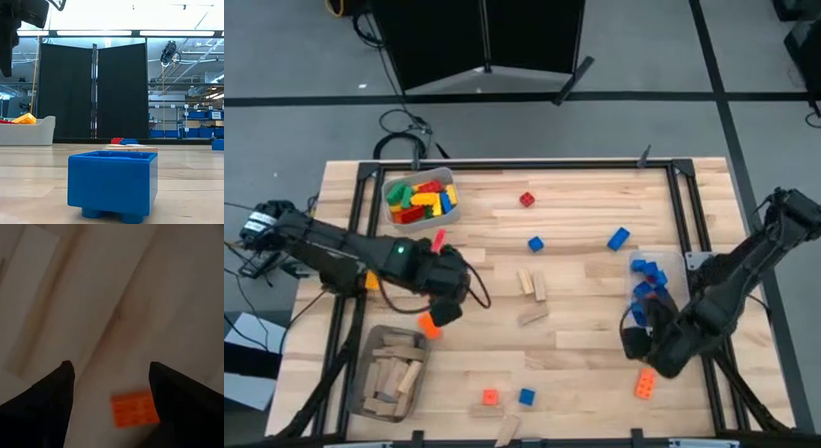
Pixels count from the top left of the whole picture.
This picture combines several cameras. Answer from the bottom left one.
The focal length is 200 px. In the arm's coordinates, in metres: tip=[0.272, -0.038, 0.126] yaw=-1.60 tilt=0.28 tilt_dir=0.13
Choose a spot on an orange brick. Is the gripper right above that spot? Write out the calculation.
Orange brick: at (134, 409)
Where the gripper would land: (110, 346)
Error right in the picture ≈ 0.027 m
Error up in the picture ≈ -0.071 m
Picture right, in the arm's axes = (cos(yaw), sin(yaw)) = (cos(-1.60), sin(-1.60)) = (-0.029, -1.000)
Picture up, in the arm's axes = (-sin(yaw), cos(yaw)) = (1.000, -0.029)
Move = error right × picture right + error up × picture up = 0.027 × (-0.029, -1.000) + (-0.071) × (1.000, -0.029) = (-0.072, -0.025) m
Goal = tip + move = (0.272, -0.038) + (-0.072, -0.025) = (0.200, -0.063) m
Distance to move = √((-0.072)² + (-0.025)²) = 0.076 m
Lined up (within 0.02 m)? 0.076 ≥ 0.02, so no
